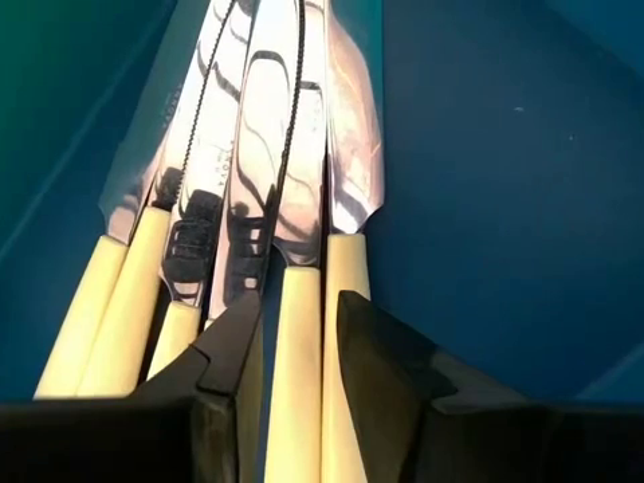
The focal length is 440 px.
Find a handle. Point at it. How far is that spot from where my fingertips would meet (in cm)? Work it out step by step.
Where the fingertips would meet: at (304, 317), depth ≈ 10.9 cm
Handle: at (297, 383), depth ≈ 12.2 cm
Forward = object depth - fingertip depth = 12.2 - 10.9 = 1.3 cm
Right of the fingertips ≈ -0.1 cm
Down from the fingertips ≈ 2.1 cm
Straight-line distance = √(forward² + right² + down²) = √(1.3² + (-0.1)² + 2.1²) = 2.5 cm
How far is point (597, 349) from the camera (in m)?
0.121
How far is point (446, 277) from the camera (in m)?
0.129
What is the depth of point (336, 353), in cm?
12.4
